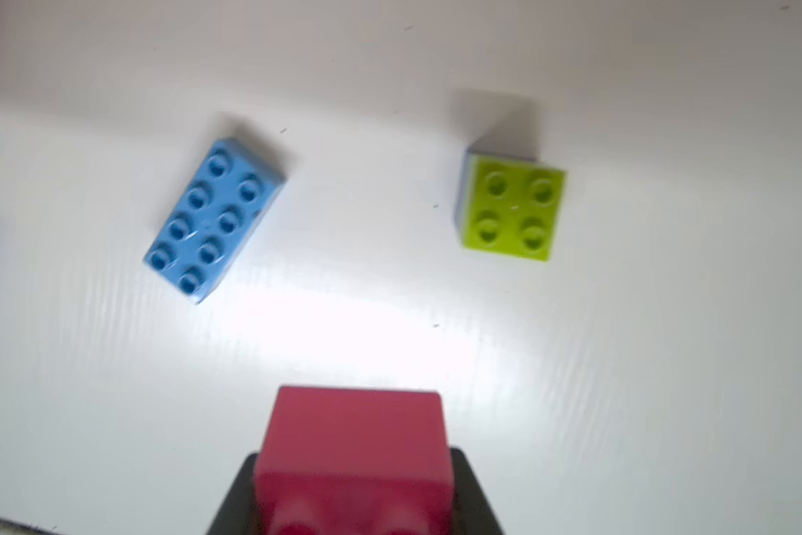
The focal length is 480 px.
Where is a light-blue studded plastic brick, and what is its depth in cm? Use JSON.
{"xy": [233, 188], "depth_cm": 20.6}
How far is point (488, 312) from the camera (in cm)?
22.1
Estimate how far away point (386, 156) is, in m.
0.21
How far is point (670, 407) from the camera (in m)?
0.22
